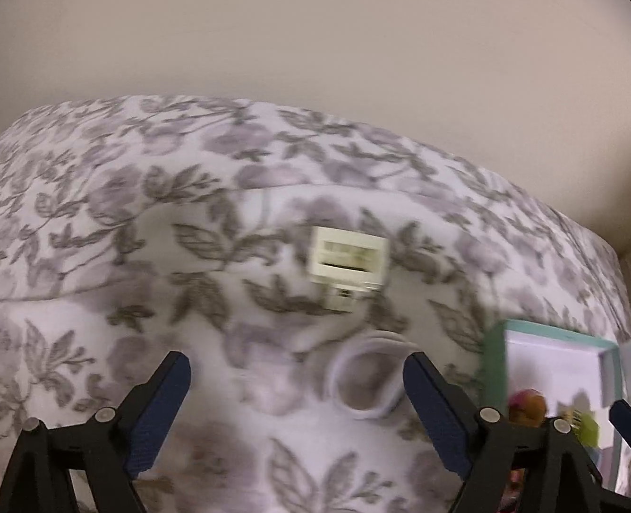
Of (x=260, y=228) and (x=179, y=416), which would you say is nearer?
(x=179, y=416)

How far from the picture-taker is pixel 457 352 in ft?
0.63

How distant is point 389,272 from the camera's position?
0.22m

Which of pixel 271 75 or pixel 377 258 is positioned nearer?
pixel 377 258

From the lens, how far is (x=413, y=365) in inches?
4.00

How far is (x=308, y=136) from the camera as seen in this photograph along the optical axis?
11.82 inches

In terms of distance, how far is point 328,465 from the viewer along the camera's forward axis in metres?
0.14

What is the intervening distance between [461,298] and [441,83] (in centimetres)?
25.0

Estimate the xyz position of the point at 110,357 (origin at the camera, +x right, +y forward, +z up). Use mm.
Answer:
(-138, 152, -66)

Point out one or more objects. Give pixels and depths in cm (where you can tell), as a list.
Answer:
- box (556, 368)
- watch strap (367, 377): 17.4 cm

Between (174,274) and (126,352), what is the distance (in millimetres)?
67

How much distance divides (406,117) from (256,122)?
18.4cm

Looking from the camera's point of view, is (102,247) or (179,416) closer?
(179,416)

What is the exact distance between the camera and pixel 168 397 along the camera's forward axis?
0.08 meters

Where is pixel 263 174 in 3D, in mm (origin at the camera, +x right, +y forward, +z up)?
(-47, 259, 77)

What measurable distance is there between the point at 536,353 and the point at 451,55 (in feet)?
1.06

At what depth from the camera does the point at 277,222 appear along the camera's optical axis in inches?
8.79

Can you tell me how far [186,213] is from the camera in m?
0.22
